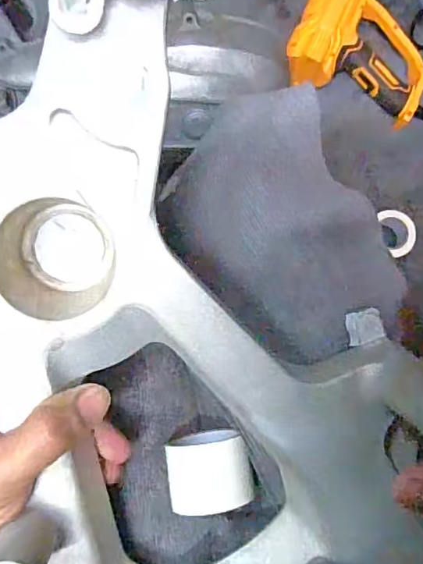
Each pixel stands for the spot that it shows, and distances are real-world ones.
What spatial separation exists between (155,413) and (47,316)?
0.317 feet

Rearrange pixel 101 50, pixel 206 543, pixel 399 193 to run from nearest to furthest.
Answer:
pixel 101 50
pixel 206 543
pixel 399 193

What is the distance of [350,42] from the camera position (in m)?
0.70

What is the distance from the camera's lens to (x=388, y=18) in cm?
70.9

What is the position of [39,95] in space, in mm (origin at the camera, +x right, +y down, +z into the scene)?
(-71, -77, 221)

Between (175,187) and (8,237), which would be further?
(175,187)

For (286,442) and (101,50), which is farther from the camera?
(286,442)

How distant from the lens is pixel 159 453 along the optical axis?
0.31 m

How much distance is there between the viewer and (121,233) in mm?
234

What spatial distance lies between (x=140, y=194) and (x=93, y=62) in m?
0.06

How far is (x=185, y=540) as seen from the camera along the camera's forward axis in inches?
12.17

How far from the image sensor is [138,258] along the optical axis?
0.773ft

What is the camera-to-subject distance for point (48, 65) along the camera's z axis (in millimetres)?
217

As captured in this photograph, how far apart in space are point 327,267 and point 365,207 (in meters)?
0.04

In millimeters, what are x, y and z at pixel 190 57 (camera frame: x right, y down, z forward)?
(-22, -240, 561)

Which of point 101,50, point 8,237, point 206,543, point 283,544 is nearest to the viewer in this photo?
point 101,50

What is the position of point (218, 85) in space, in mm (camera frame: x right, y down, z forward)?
(8, -213, 566)

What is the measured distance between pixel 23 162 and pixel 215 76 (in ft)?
1.27

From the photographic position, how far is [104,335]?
0.25 m

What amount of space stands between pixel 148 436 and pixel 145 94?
188 millimetres

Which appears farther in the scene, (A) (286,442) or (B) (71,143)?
(A) (286,442)

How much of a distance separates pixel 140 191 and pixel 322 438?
149mm

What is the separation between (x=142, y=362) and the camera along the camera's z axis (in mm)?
307
